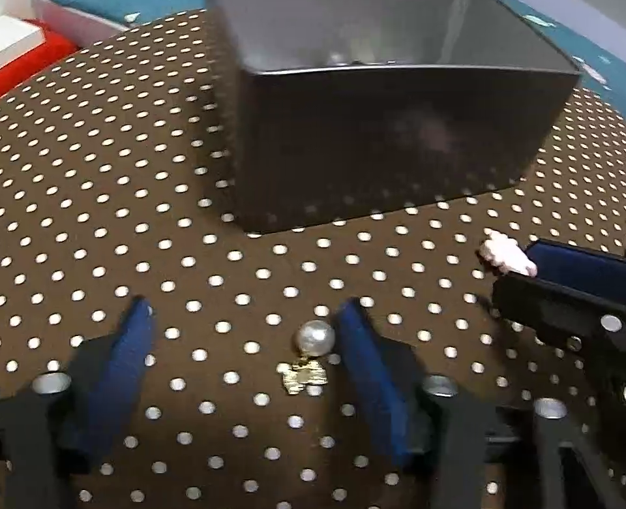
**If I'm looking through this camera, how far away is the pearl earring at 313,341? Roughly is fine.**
5 inches

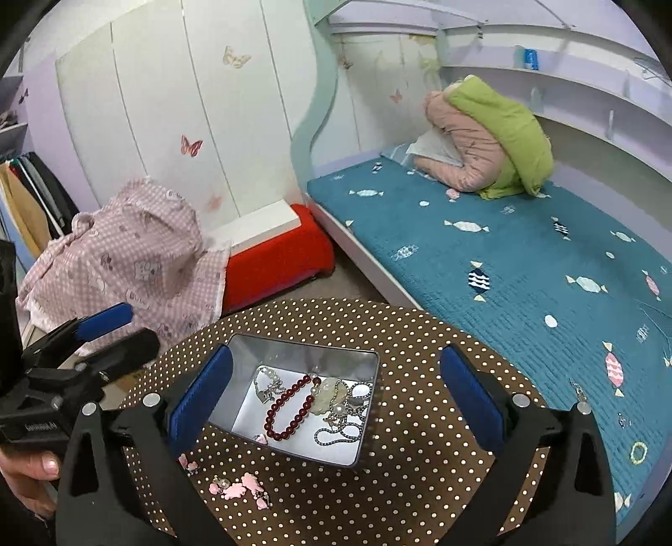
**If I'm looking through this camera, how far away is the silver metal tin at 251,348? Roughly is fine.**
10 inches

